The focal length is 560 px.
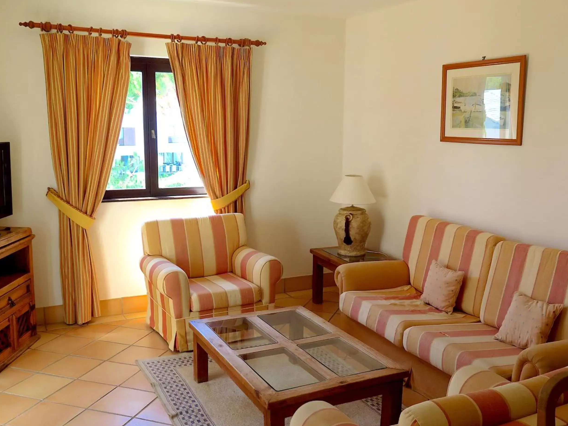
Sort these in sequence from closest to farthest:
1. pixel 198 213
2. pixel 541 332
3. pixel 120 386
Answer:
pixel 541 332, pixel 120 386, pixel 198 213

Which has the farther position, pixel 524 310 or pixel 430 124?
pixel 430 124

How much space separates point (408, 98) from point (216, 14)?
172cm

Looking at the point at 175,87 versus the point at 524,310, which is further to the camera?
the point at 175,87

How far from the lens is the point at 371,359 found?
2.83 m

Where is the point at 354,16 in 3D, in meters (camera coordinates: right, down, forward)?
(0.63, -1.77, 5.08)

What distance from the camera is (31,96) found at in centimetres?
416

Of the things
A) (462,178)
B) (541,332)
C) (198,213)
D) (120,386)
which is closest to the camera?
(541,332)

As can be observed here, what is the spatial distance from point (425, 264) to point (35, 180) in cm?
295

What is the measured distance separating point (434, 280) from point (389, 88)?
1.83 meters

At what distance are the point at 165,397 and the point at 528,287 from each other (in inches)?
84.9

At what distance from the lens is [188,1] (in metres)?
4.52

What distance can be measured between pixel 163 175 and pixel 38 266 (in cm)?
120

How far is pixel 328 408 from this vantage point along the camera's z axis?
6.54 ft

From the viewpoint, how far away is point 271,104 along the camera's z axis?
497 cm

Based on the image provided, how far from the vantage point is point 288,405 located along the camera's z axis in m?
2.43

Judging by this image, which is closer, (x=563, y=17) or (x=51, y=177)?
(x=563, y=17)

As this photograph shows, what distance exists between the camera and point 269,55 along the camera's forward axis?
16.1ft

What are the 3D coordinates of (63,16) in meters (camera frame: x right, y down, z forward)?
(-1.62, -1.44, 4.17)

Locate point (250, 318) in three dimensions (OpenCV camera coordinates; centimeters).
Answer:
(-21, 65, 343)

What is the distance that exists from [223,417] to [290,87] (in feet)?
9.99

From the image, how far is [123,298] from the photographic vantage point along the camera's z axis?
15.1 feet

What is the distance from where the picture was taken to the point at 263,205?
5.06m
